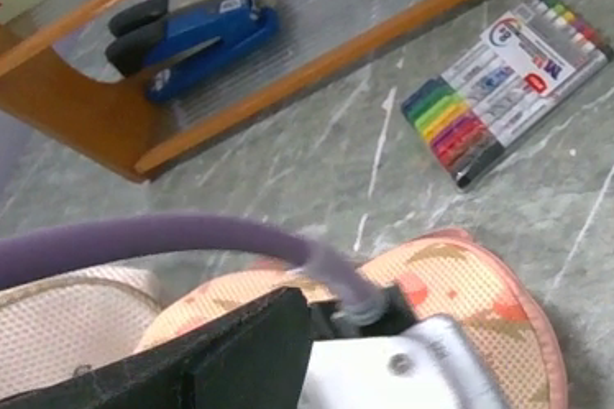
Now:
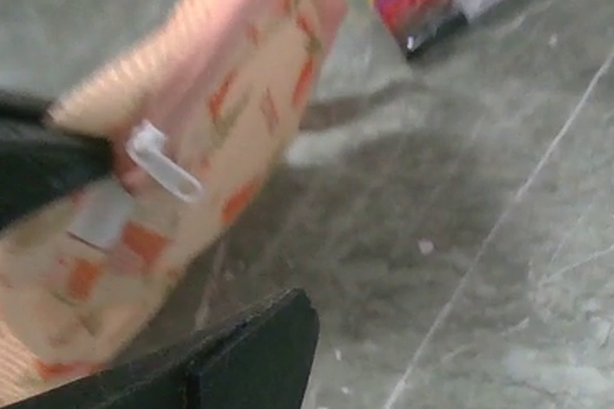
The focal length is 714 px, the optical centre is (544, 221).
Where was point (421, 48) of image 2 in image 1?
[468, 176]
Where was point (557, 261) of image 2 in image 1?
[592, 332]
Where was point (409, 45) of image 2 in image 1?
[459, 175]
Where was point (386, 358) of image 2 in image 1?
out of view
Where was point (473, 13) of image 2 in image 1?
[507, 142]
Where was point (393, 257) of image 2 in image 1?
hidden
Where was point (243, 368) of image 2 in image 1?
on the gripper
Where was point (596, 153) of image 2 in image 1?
out of view
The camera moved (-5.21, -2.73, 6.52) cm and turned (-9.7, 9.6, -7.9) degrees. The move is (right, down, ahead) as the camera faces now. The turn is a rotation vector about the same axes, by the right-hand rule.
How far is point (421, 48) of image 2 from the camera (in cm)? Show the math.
Same point in image 1: (468, 176)
Lens distortion: small
With the camera's turn undone = (468, 176) rotated by (9.7, -9.6, 7.9) degrees = (356, 29)
Shift in x = 356 - 421 = -65 px
Pixels from centre = 356 - 544 = -188 px
Depth = (focal length * move right - pixels from centre * move ahead) / shift = (714 * (-5.21) - (-188) * 6.52) / (-65) = (-3719.94 - (-1225.76)) / (-65) = -2494.18 / (-65) = 38.4 cm
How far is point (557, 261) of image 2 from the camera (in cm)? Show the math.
Same point in image 1: (592, 332)
Lens distortion: small
With the camera's turn undone = (592, 332) rotated by (9.7, -9.6, 7.9) degrees = (465, 208)
Shift in x = 465 - 557 = -92 px
Pixels from centre = 465 - 544 = -79 px
Depth = (focal length * move right - pixels from centre * move ahead) / shift = (714 * (-5.21) - (-79) * 6.52) / (-92) = (-3719.94 - (-515.08)) / (-92) = -3204.86 / (-92) = 34.8 cm
